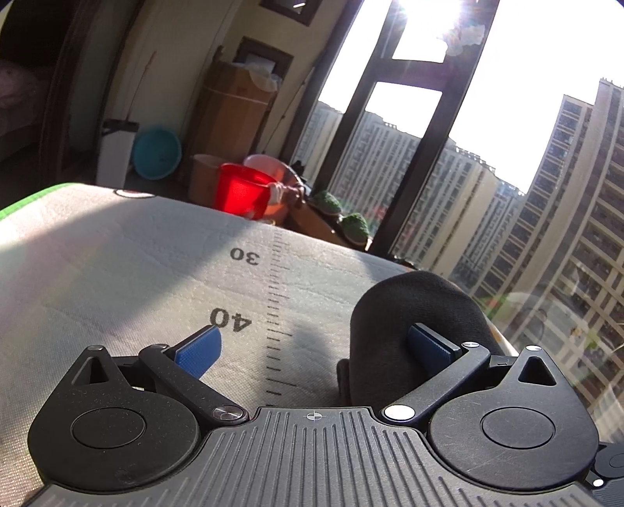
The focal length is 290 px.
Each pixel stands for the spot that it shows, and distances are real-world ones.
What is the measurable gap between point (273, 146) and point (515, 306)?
207.7 centimetres

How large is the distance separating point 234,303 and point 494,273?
108.7 centimetres

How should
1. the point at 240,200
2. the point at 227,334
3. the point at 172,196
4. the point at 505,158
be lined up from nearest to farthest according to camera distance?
the point at 227,334
the point at 505,158
the point at 240,200
the point at 172,196

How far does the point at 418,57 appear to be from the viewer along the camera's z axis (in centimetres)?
121.2

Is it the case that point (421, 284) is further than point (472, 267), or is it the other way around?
point (472, 267)

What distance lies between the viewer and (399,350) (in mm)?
122

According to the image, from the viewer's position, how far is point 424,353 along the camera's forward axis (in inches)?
4.34

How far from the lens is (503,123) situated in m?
0.952

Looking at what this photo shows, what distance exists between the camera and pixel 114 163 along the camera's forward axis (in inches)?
52.72

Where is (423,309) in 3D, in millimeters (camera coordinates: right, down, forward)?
(53, 26, 134)

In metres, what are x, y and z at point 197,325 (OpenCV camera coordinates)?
(-0.082, 0.048, 0.190)

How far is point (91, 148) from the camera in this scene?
4.928 ft

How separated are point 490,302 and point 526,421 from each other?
115.6 centimetres

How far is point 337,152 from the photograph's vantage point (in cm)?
177.8

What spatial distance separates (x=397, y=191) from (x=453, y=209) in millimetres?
276

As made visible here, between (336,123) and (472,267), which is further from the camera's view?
(336,123)

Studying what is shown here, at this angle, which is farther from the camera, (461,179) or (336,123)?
(336,123)

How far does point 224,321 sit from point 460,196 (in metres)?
1.196

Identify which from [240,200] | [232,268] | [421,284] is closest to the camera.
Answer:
[421,284]

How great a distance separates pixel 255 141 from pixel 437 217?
1609mm

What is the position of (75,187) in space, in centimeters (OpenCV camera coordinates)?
(-29.7, -8.7, 26.6)

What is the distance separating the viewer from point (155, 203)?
314mm

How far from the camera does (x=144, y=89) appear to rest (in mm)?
1536
